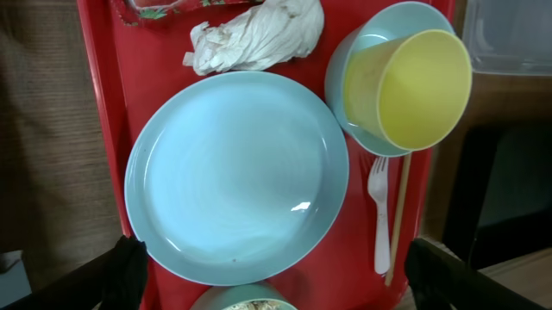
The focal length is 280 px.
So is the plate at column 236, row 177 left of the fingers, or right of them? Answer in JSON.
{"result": "left"}
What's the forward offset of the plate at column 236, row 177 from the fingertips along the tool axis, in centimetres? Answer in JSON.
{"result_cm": 13.5}
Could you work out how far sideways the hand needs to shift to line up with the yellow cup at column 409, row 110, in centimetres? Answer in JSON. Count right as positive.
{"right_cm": 10.0}
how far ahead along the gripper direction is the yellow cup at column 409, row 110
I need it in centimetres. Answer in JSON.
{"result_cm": 13.1}
